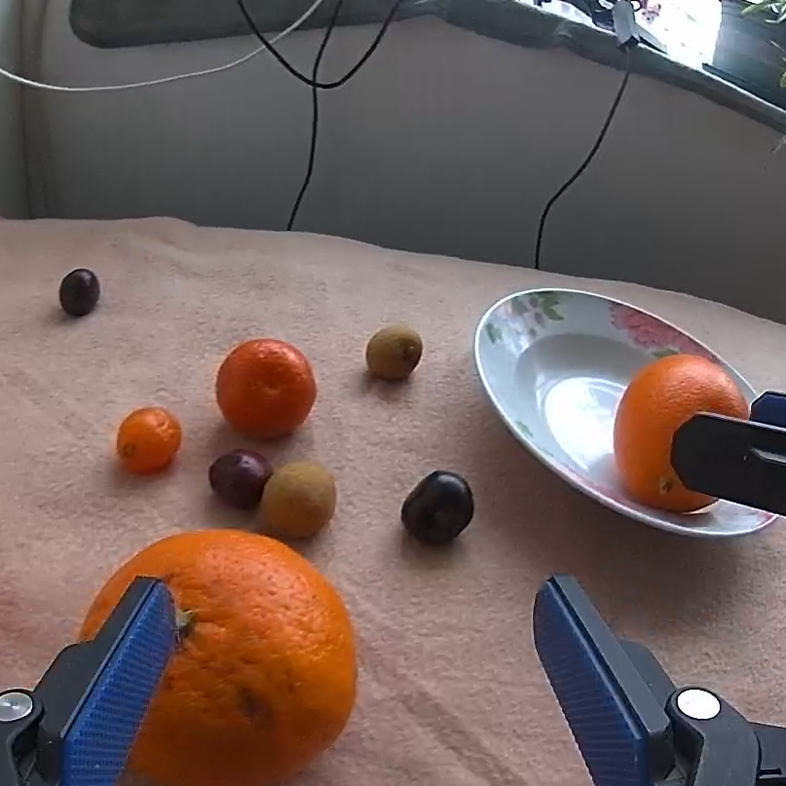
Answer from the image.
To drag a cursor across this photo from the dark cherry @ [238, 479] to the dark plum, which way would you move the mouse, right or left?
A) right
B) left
A)
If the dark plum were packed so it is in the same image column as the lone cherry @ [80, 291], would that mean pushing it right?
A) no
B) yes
A)
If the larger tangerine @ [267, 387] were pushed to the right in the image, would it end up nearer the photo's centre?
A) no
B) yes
B)
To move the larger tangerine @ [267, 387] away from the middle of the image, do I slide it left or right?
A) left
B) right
A)
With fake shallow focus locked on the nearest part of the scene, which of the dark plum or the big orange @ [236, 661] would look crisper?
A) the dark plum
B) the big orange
B)
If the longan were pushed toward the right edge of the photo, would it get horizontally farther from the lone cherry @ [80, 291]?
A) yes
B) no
A)
